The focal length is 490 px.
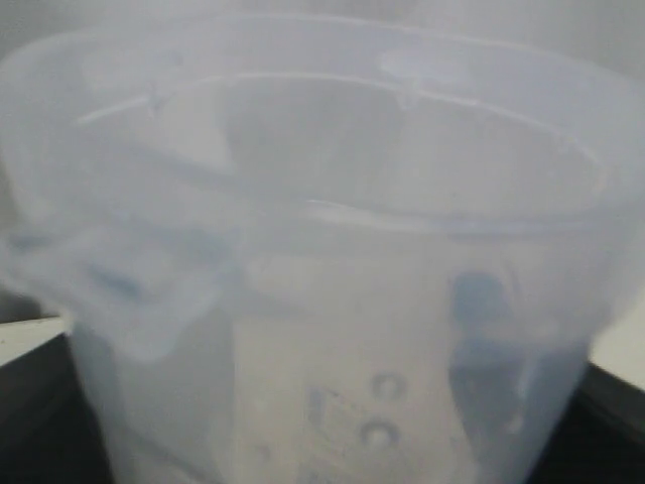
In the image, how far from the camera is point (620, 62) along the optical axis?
29.2 centimetres

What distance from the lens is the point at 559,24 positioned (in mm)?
265

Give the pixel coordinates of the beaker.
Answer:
(323, 253)

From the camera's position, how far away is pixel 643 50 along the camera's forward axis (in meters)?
0.292

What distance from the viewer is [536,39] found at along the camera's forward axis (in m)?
0.267

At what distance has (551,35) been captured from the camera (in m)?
0.268
